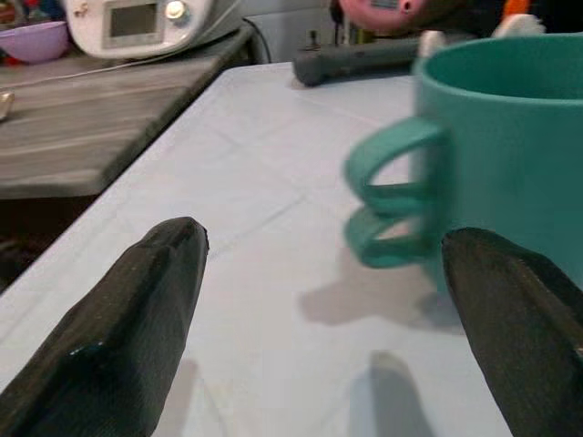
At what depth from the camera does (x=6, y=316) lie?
185mm

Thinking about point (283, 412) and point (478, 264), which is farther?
point (283, 412)

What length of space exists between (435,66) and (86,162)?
311 millimetres

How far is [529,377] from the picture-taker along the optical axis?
0.07 meters

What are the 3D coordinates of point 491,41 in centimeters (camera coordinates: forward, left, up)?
(15.1, -8.2, 7.1)

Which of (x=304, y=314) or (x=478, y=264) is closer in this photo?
(x=478, y=264)

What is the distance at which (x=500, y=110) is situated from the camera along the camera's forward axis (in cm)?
10.1

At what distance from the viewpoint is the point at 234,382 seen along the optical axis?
14.3 cm

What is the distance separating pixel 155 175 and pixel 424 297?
0.740ft

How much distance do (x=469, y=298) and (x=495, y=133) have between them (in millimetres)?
49

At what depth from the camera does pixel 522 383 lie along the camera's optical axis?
69 mm

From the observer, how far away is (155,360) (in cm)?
6.9

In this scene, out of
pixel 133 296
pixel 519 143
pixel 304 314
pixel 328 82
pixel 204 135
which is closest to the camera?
pixel 133 296

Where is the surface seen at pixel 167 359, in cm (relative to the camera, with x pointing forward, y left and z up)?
(7.6, 2.6, -3.0)

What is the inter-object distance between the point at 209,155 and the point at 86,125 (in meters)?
0.20

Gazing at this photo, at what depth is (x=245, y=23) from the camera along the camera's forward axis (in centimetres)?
85.2

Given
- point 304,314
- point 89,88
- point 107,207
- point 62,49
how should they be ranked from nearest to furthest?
point 304,314
point 107,207
point 89,88
point 62,49

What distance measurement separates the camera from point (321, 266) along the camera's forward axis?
191 millimetres

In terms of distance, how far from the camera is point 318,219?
0.730 ft

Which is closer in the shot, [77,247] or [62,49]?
[77,247]

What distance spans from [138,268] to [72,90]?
0.61m

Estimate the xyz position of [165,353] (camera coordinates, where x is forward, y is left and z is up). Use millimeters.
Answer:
(74, 26, -28)

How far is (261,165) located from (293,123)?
0.278 ft
